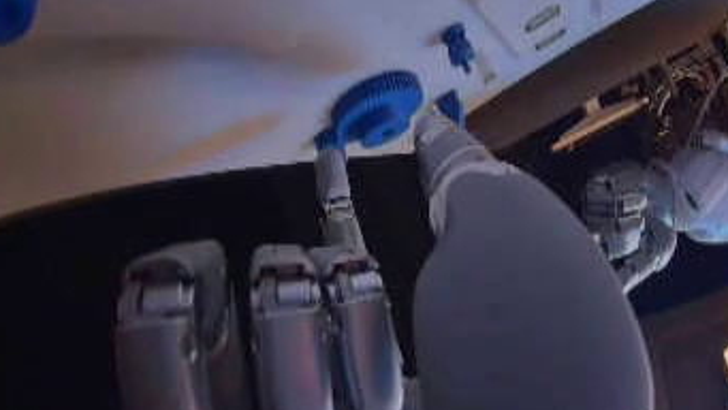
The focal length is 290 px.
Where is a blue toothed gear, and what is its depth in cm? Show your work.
Location: (378, 109)
Endpoints: (334, 132), (422, 88)
Span in the image = √((422 − 334)² + (132 − 88)²) = 98 px
Physical span ≈ 5.7 cm
Depth = focal length × physical span / span in the image = 290 × 5.7 / 98 = 16.9 cm
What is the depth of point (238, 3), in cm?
6.8
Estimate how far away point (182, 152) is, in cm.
12.7
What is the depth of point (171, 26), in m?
0.060
